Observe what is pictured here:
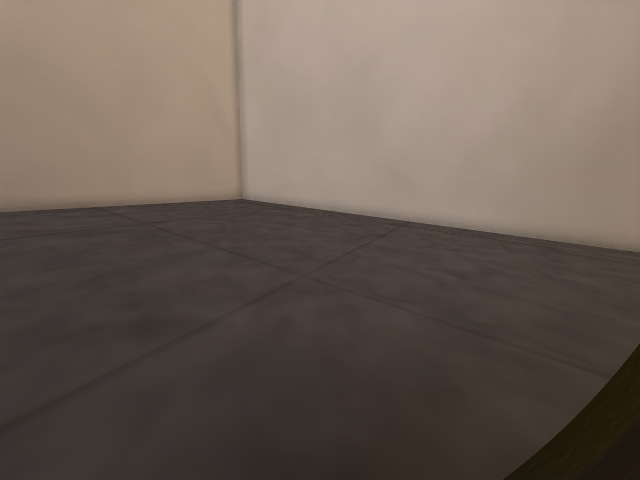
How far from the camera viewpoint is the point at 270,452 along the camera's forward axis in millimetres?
104

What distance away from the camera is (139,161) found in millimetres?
786

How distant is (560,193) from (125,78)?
4.025 feet

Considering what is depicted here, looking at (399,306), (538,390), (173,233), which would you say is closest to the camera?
(538,390)

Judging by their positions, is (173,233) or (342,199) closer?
(173,233)

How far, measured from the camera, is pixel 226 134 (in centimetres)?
102.7

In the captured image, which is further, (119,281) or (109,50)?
(109,50)

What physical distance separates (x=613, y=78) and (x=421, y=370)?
73.3 cm

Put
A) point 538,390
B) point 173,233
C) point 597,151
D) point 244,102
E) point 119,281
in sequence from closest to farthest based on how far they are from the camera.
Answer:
point 538,390 < point 119,281 < point 173,233 < point 597,151 < point 244,102

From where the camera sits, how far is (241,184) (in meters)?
1.14

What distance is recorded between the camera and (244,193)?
3.756 ft

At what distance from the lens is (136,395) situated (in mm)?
128

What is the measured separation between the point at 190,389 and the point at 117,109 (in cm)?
93.4

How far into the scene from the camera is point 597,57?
0.48 metres

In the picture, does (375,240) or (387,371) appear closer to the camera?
(387,371)

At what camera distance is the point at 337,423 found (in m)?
0.12

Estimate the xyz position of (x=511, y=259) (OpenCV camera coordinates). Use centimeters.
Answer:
(32.7, 3.3, 40.1)

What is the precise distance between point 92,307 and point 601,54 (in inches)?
36.15

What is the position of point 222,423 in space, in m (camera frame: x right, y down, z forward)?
(-0.048, 0.090, 0.115)

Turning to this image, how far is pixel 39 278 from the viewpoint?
0.25 metres

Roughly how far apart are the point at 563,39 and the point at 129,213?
1102 mm

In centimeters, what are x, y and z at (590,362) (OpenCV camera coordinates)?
(19.5, 8.8, 16.9)

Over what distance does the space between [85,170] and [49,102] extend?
0.564 ft
